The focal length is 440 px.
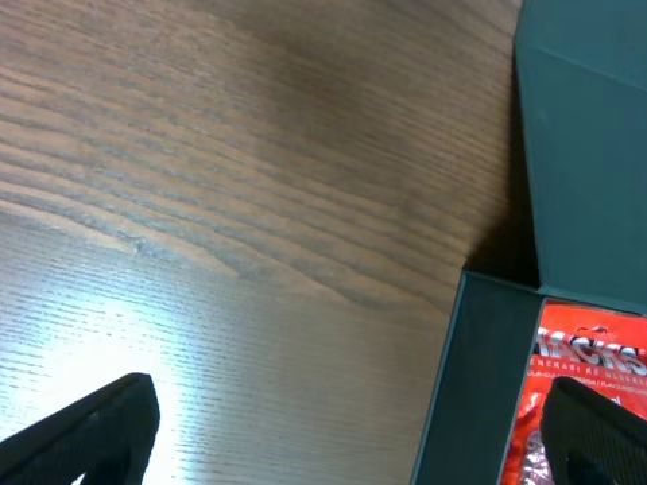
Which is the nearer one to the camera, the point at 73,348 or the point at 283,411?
the point at 73,348

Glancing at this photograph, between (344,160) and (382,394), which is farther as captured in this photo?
(382,394)

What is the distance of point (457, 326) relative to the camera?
30.3 centimetres

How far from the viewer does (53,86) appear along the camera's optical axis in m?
0.242

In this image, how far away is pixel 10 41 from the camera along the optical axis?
9.26 inches

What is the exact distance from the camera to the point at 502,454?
0.753 feet

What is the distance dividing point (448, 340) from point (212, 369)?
0.531ft

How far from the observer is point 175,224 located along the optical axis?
262 mm

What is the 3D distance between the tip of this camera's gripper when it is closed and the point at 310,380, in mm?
205

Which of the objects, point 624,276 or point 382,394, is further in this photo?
point 382,394

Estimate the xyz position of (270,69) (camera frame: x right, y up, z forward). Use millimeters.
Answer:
(-32, 104, 265)

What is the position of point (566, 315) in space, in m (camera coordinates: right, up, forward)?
(0.146, -0.044, 0.254)

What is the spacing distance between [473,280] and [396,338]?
6.6 cm

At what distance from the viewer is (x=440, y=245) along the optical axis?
0.301 metres

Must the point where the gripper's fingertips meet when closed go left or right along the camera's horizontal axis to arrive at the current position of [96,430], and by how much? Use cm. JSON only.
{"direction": "left", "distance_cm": 4.3}

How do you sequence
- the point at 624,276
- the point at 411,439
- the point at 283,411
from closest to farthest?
the point at 624,276 < the point at 283,411 < the point at 411,439

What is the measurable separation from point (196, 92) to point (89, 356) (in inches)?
6.50

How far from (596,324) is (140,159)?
288 millimetres

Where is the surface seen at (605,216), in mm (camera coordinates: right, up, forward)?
(175, 16, 260)

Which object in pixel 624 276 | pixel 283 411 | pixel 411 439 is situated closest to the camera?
pixel 624 276

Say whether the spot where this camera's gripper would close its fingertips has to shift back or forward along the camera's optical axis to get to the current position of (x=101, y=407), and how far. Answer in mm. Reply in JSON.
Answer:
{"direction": "back", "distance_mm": 17}

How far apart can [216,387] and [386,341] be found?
0.115 meters

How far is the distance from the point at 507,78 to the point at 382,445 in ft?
0.897

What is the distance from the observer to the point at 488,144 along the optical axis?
301 mm

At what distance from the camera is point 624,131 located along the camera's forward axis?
0.974 ft

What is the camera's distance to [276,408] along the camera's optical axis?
0.288 metres

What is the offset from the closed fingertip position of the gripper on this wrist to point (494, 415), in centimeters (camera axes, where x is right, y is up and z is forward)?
(9.3, -6.5, 14.9)
